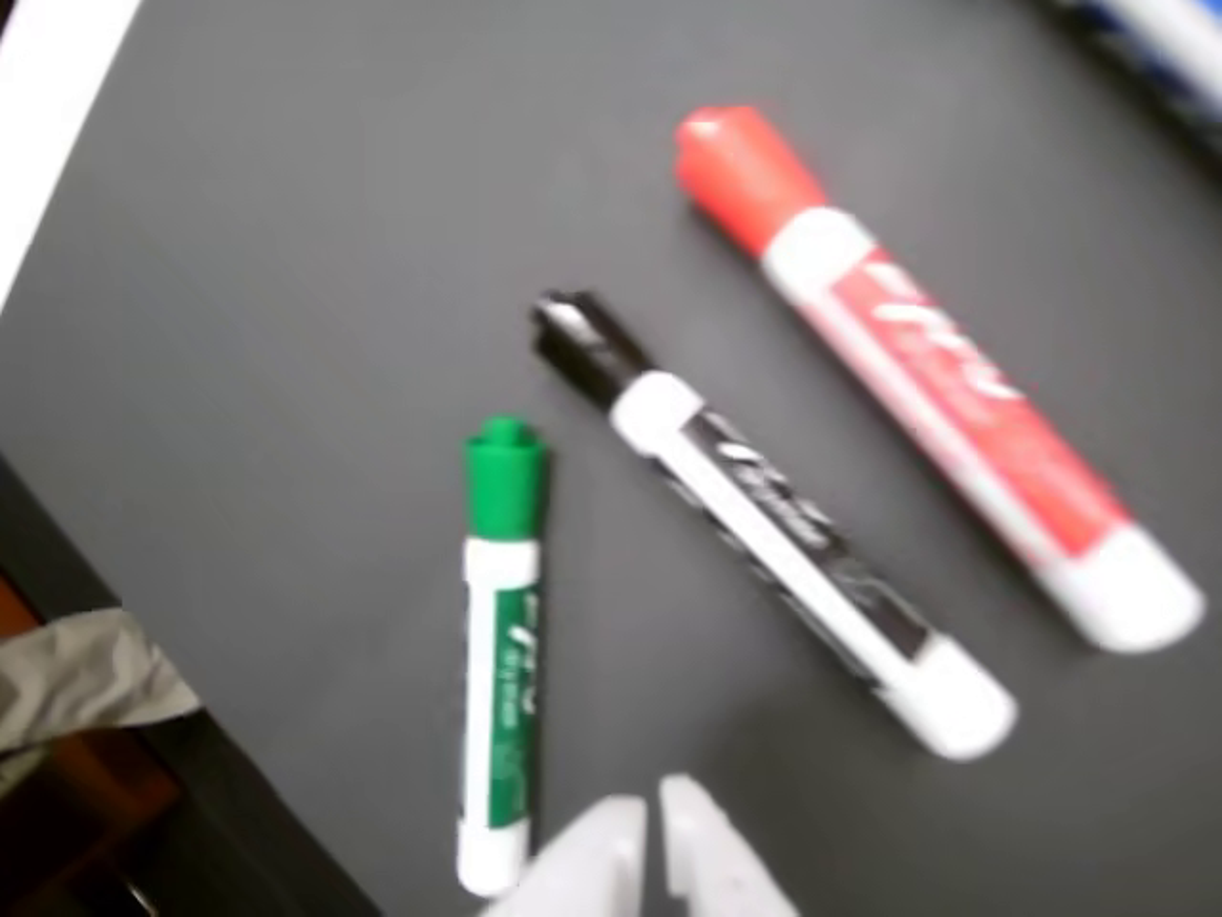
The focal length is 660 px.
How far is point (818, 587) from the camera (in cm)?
14.2
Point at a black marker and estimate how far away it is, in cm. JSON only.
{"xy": [774, 518], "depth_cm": 14.3}
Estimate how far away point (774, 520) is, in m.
0.143
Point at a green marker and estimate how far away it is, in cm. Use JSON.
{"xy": [506, 660], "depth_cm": 17.1}
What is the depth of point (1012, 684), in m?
0.151
